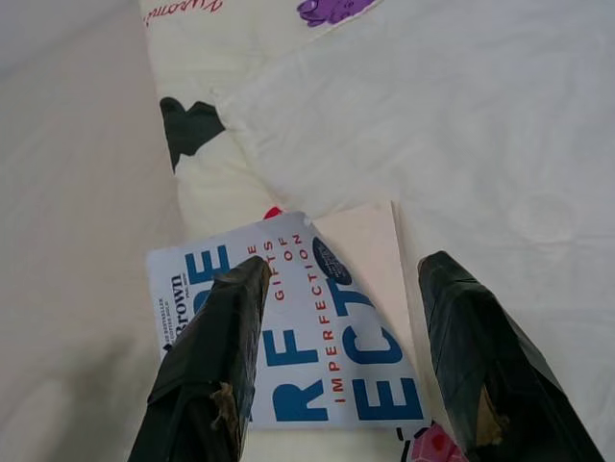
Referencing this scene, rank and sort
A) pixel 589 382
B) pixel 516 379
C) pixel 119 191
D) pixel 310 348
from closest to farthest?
pixel 516 379
pixel 589 382
pixel 310 348
pixel 119 191

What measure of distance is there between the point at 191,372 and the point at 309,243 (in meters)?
0.17

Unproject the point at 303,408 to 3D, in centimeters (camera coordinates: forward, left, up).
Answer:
(25.1, 0.4, -11.7)

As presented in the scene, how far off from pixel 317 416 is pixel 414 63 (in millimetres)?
274

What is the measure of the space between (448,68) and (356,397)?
0.819ft

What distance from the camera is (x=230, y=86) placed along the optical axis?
35.4 centimetres

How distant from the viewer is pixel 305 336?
10.00 inches

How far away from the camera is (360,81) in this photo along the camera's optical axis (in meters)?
0.32

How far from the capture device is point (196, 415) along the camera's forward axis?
0.203ft

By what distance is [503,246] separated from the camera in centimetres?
23.5

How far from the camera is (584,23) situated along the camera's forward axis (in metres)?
0.28

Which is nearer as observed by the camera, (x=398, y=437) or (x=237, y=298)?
(x=237, y=298)

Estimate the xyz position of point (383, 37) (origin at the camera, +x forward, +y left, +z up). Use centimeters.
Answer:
(33.5, -6.4, 16.3)

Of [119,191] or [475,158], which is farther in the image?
[119,191]

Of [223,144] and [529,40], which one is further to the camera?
[223,144]

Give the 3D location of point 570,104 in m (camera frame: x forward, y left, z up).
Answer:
(0.260, -0.175, 0.082)

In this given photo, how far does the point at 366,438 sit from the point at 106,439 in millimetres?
224

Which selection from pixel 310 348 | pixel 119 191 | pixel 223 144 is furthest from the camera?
pixel 119 191

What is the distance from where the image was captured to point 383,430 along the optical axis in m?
0.24

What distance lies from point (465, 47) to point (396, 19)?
0.07 meters

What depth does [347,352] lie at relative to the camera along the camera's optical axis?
9.45 inches

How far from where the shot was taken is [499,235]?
0.783ft

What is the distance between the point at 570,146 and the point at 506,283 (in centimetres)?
10.2
